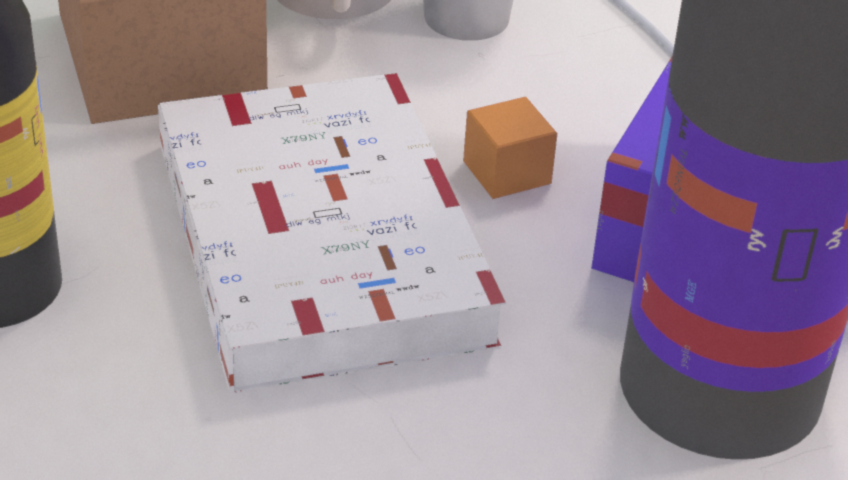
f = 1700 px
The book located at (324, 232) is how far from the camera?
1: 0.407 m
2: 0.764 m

2: 0.764 m

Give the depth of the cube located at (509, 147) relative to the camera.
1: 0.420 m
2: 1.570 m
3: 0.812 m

3: 0.812 m

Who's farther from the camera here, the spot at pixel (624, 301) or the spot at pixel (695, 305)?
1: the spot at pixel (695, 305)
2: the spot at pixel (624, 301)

2: the spot at pixel (624, 301)

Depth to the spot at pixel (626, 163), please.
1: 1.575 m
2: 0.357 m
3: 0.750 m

3: 0.750 m

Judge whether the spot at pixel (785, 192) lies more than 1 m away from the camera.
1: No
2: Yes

1: No

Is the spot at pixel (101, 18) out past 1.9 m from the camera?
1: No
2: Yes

1: No

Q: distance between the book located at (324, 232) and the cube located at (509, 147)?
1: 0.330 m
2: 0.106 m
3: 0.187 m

2: 0.106 m

